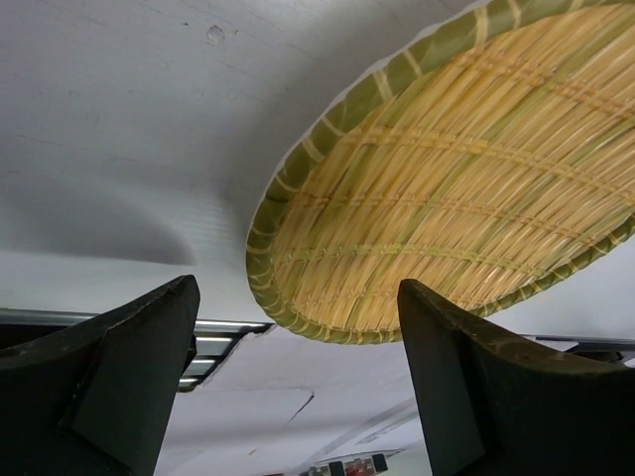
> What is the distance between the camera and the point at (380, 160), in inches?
4.6 inches from the camera.
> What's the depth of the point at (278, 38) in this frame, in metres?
That's 0.096 metres.
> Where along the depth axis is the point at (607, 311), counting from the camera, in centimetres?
Close to 35.1 centimetres.
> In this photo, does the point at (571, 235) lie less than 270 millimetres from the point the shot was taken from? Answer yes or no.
yes
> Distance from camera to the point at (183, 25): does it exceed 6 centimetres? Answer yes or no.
yes
